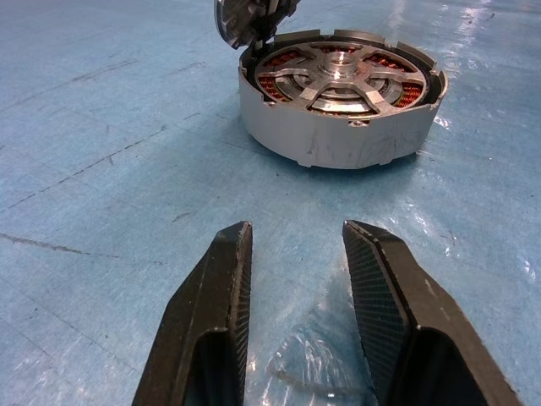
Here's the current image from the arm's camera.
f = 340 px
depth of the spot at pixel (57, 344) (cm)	9.3
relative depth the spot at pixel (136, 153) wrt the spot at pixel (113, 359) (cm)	6.8
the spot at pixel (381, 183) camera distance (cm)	14.4
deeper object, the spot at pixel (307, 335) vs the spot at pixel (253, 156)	spot at pixel (253, 156)
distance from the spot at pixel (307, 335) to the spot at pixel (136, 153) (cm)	11.6
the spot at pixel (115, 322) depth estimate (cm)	9.8
